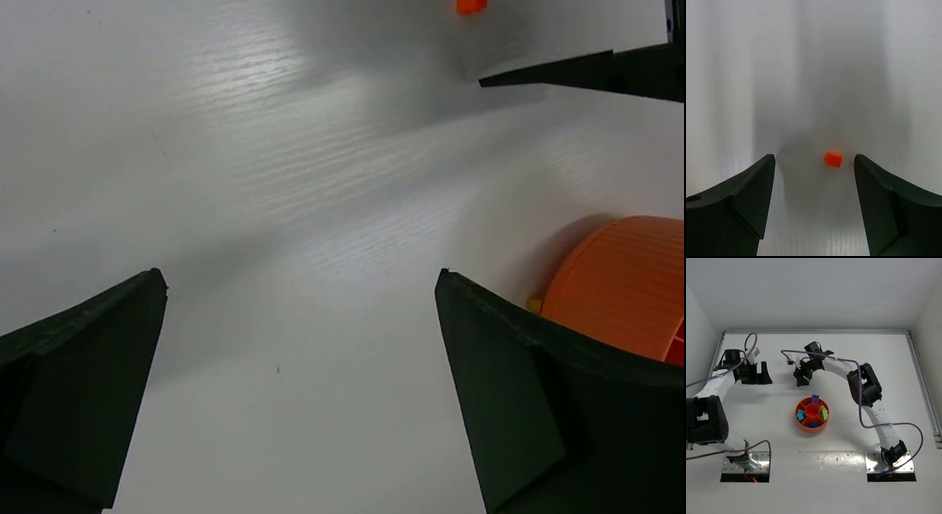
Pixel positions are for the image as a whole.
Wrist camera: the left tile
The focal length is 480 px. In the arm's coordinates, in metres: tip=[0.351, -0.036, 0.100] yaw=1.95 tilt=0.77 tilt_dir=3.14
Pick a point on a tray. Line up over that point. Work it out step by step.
Tray: at (635, 279)
Where the gripper would land: (241, 232)
Error right in the picture ≈ 0.206 m
Error up in the picture ≈ -0.031 m
Picture right, in the arm's axes = (cos(yaw), sin(yaw)) = (cos(1.95), sin(1.95)) = (-0.370, 0.929)
Picture up, in the arm's axes = (-sin(yaw), cos(yaw)) = (-0.929, -0.370)
Move = error right × picture right + error up × picture up = 0.206 × (-0.370, 0.929) + (-0.031) × (-0.929, -0.370) = (-0.047, 0.203) m
Goal = tip + move = (0.351, -0.036) + (-0.047, 0.203) = (0.304, 0.167) m
Distance to move = √((-0.047)² + 0.203²) = 0.208 m
Lined up before the move (within 0.02 m)? 0.208 ≥ 0.02, so no
